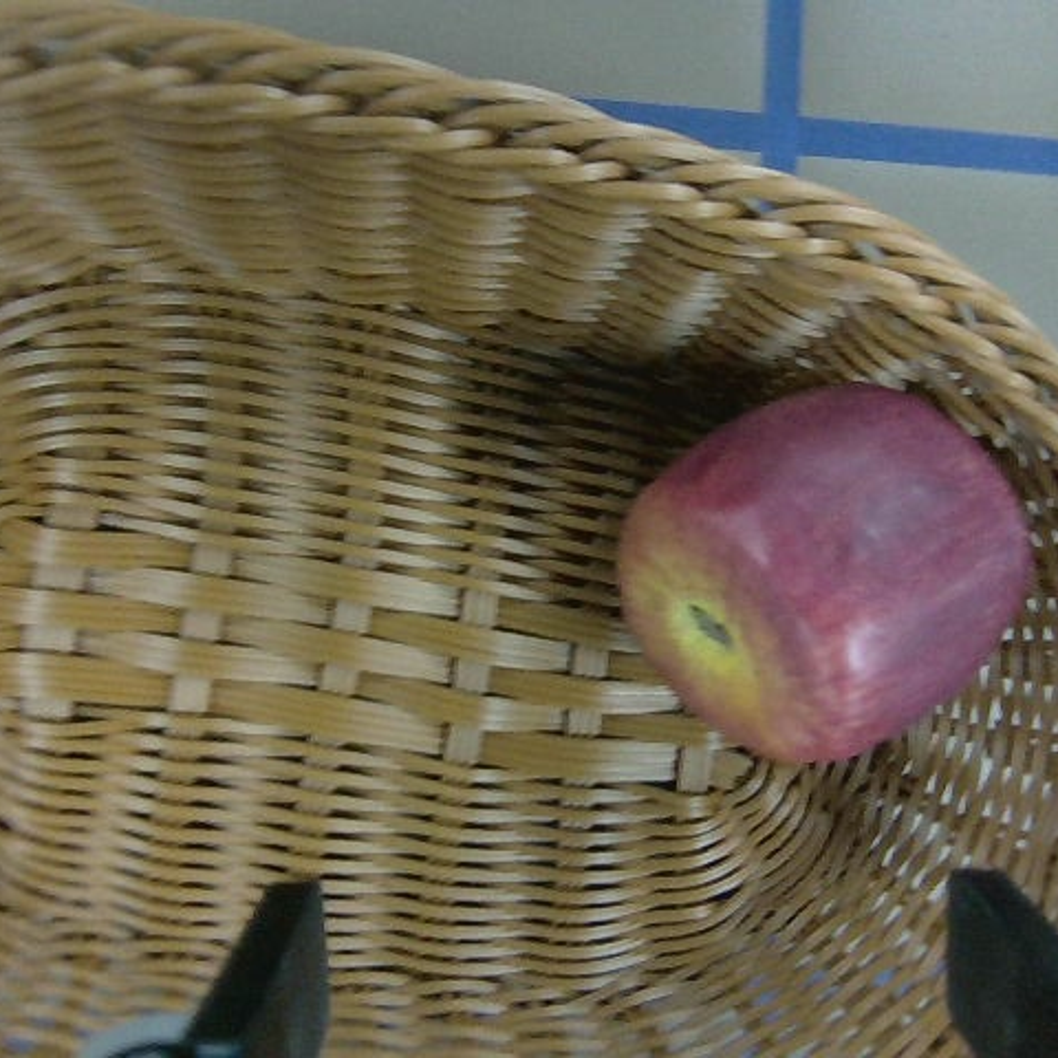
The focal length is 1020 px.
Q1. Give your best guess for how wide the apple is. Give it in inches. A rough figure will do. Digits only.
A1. 3

